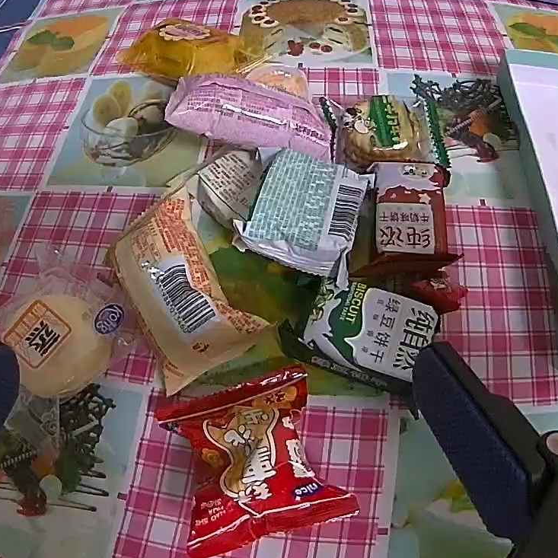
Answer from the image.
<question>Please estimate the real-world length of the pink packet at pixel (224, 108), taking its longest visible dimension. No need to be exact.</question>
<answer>4 inches.</answer>
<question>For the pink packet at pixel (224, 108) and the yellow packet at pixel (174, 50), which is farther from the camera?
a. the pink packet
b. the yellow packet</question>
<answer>b.</answer>
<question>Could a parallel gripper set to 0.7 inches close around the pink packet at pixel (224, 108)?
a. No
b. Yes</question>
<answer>a.</answer>
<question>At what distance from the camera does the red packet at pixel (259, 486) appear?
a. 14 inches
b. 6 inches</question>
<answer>b.</answer>
